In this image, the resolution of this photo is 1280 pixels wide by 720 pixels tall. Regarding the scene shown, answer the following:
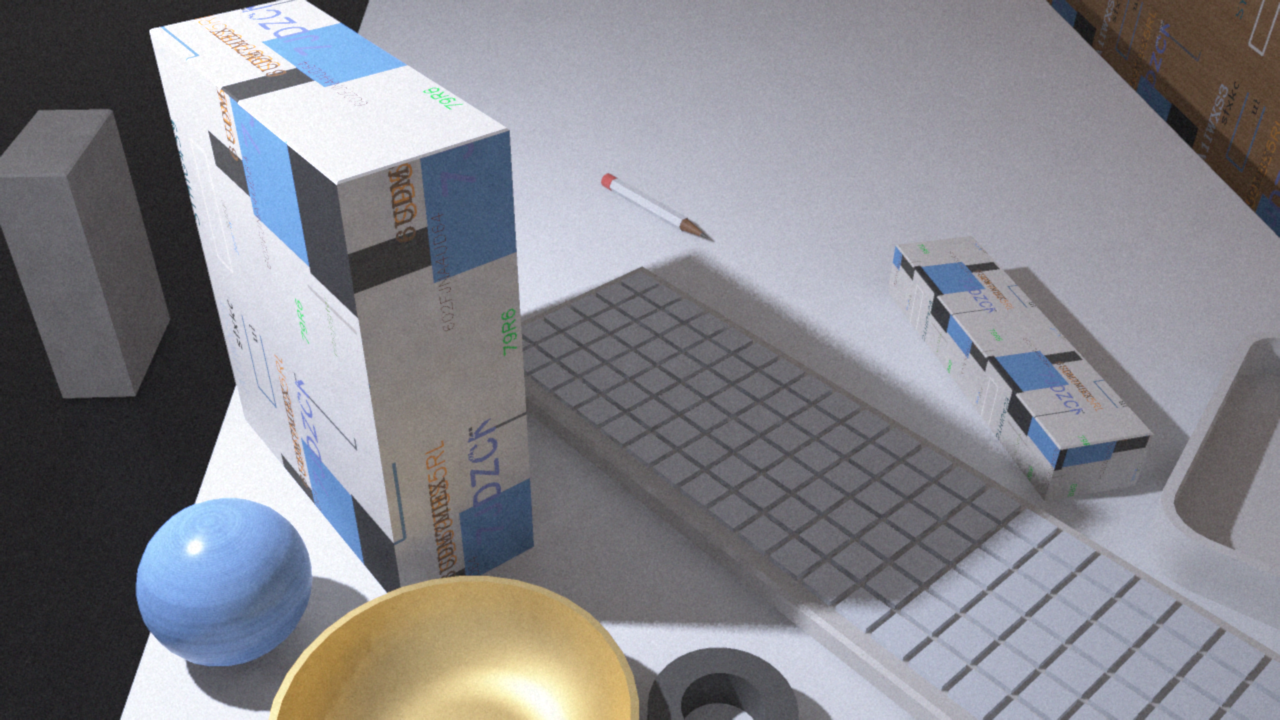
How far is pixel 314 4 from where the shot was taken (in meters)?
3.557

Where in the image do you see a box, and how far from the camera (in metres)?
[1018,370], 0.589 metres

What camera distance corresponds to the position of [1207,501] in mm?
559

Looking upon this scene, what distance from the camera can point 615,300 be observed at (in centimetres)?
66.6

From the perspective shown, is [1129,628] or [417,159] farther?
[1129,628]

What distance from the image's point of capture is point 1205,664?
1.519 ft

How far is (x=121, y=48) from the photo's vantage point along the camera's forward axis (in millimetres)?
3259

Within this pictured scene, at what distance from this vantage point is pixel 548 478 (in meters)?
0.570

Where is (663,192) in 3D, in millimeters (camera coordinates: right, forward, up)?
(16, 805, 116)

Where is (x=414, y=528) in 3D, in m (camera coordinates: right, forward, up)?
(-0.092, 0.476, -0.069)

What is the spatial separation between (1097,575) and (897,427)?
12.2 centimetres

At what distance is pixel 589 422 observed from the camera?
582 millimetres

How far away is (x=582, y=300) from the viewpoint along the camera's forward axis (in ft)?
2.184

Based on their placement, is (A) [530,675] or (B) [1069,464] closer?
(A) [530,675]

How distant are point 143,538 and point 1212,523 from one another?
1.578 metres

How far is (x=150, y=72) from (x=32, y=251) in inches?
58.13

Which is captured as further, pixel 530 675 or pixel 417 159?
pixel 530 675

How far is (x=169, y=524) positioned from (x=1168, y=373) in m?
0.517
